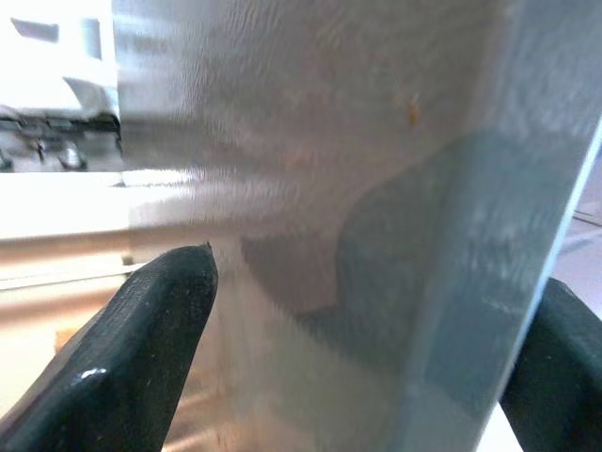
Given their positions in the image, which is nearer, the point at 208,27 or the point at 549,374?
the point at 549,374

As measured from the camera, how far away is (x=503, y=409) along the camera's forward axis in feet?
0.258

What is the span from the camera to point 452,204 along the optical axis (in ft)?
0.162

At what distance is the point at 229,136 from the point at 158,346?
0.055 metres

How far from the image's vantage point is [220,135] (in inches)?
4.03

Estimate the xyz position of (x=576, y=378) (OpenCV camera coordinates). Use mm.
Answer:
(45, 24, 62)

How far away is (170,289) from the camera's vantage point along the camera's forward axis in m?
0.073

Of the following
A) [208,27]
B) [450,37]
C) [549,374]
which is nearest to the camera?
[450,37]

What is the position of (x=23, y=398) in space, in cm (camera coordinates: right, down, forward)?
(-4.1, 2.5, 5.5)

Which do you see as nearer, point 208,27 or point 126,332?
point 126,332

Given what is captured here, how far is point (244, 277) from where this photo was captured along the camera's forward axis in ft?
0.340

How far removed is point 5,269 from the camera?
1.365 feet

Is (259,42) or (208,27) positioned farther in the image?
(208,27)

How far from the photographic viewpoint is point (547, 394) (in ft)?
0.221

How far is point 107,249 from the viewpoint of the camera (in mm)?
465

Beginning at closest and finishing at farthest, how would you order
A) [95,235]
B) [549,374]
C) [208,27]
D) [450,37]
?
[450,37]
[549,374]
[208,27]
[95,235]

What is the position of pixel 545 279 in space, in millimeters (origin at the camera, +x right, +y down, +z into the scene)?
(39, 8, 61)

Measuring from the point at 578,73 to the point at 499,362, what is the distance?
0.150 ft

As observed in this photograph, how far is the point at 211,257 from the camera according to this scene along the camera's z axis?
94 millimetres

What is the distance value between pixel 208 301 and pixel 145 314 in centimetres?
2.7

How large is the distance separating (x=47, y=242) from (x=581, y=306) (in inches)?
19.31
